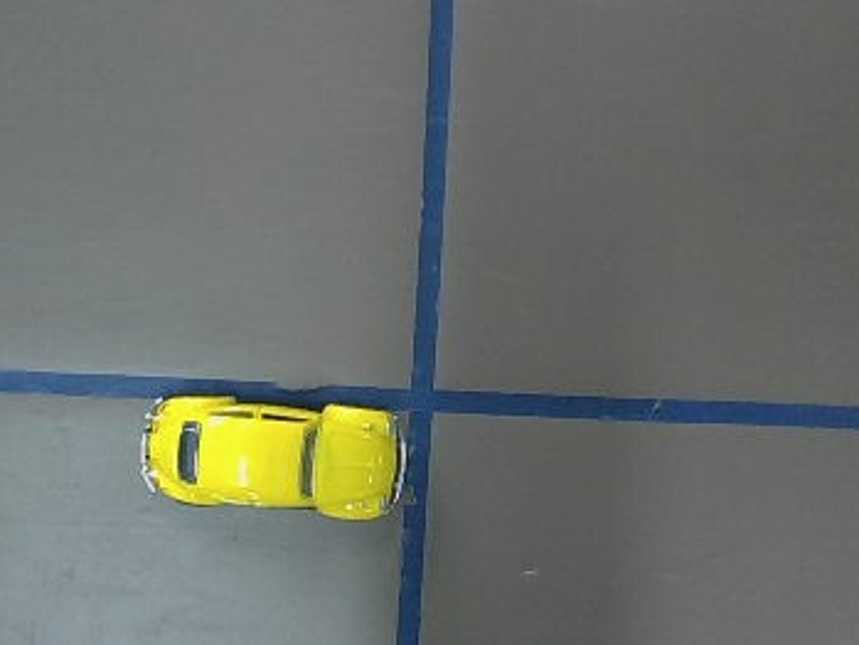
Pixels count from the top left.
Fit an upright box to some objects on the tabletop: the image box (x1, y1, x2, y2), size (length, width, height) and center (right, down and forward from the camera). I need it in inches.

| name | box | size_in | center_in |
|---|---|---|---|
| yellow toy car | [140, 396, 406, 519] | [4.3, 1.8, 1.6] | [-2.6, 2.2, 18.8] |

